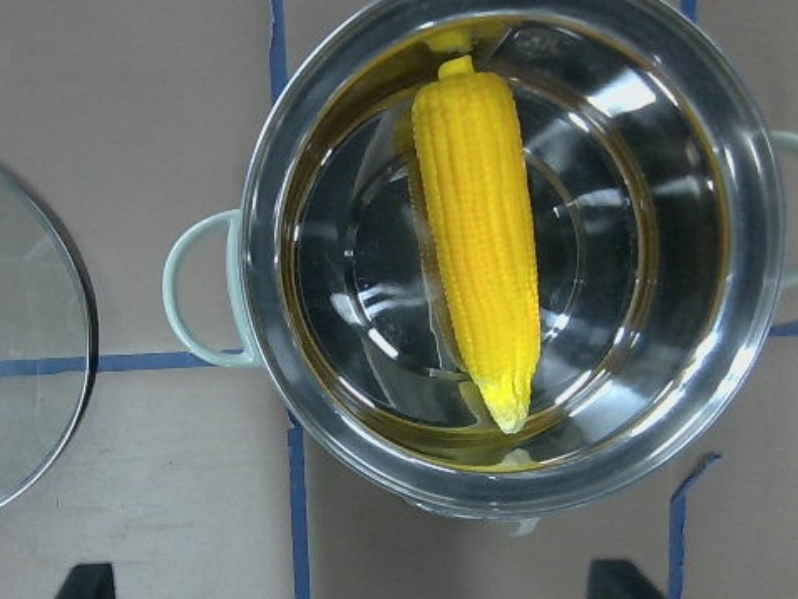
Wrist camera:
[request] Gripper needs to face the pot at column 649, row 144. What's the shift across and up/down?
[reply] 0.155 m to the right; 0.111 m up
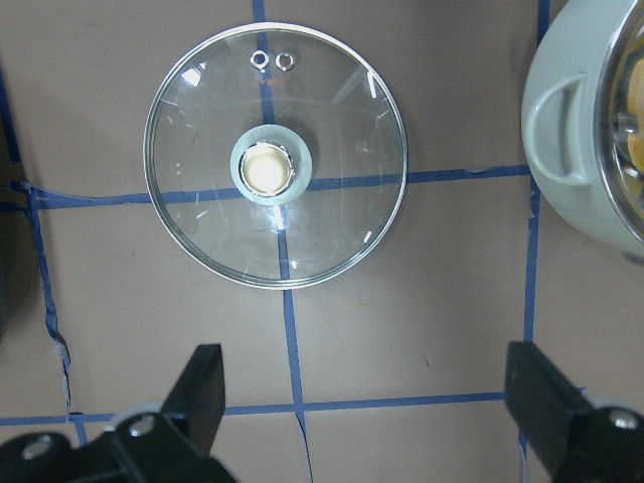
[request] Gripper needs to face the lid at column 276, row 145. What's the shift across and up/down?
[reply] 0.059 m to the left; 0.067 m up
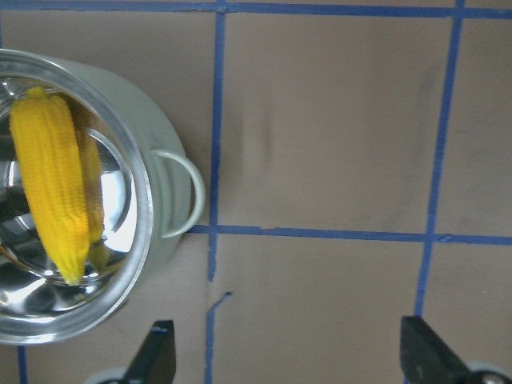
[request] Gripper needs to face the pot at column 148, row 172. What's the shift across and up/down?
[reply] 0.094 m to the left; 0.061 m up
